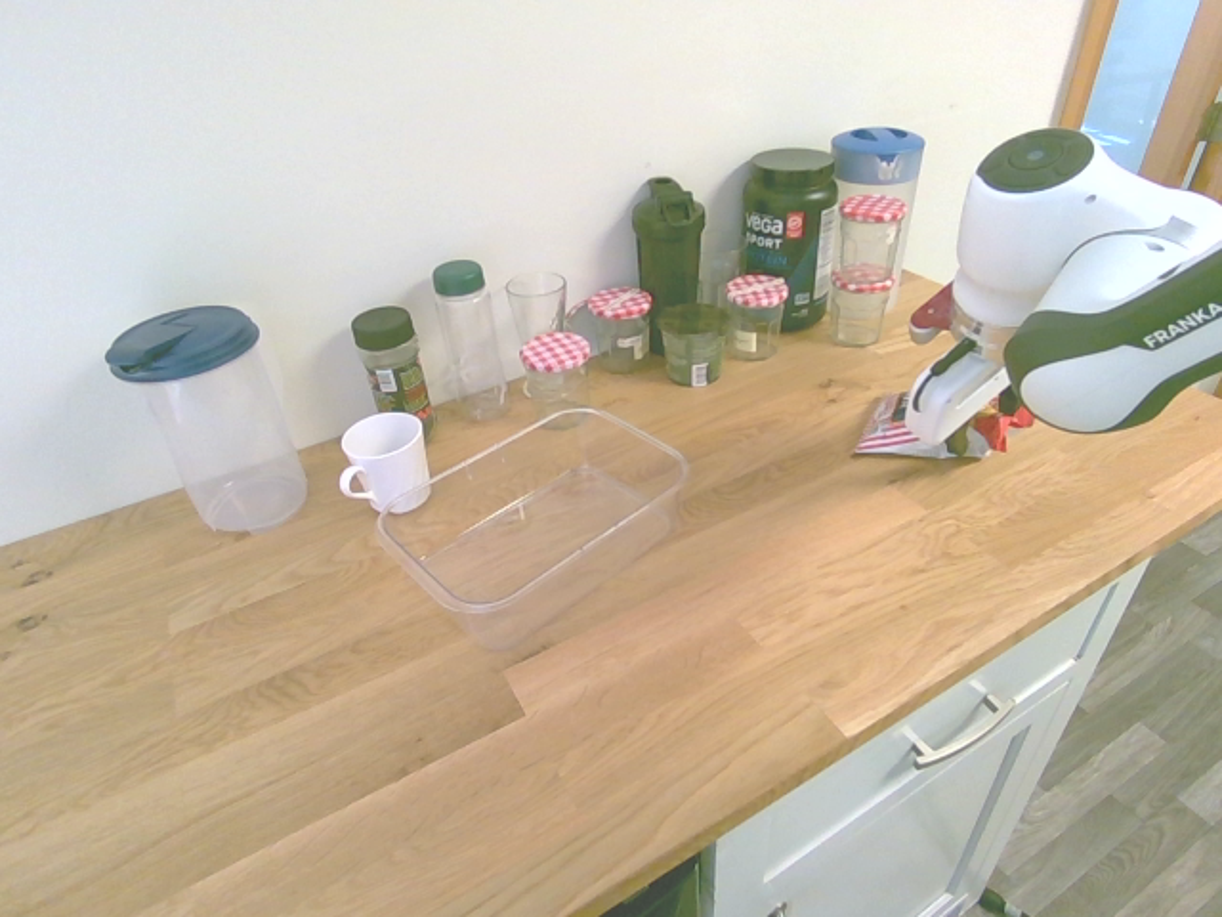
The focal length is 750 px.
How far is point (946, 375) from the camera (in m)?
0.638
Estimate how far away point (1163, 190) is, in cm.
49.0
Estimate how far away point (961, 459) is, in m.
0.763
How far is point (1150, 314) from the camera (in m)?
0.418
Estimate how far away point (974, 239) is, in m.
0.546
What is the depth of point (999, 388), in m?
0.683
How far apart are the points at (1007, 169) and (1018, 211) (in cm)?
3.0
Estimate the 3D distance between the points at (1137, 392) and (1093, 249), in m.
0.111
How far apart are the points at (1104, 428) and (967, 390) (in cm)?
16.4
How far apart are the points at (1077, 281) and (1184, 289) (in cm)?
9.4
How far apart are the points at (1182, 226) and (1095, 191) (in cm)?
5.6
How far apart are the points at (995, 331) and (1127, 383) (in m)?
0.156
